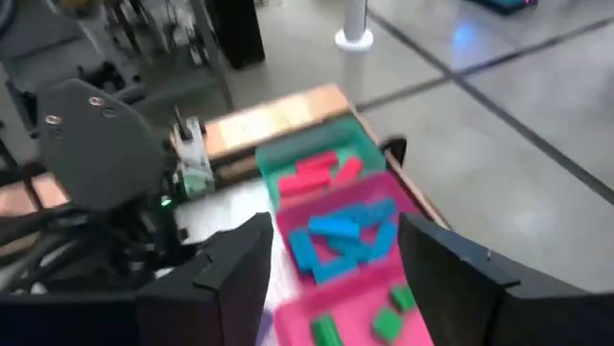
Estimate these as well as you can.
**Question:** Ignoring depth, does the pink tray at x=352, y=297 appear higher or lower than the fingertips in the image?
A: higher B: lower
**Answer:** B

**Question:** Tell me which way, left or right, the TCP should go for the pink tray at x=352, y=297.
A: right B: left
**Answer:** A

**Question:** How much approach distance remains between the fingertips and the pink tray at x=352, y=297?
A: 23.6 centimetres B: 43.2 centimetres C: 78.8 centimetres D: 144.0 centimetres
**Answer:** A

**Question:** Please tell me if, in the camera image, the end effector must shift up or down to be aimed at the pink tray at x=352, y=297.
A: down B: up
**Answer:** A

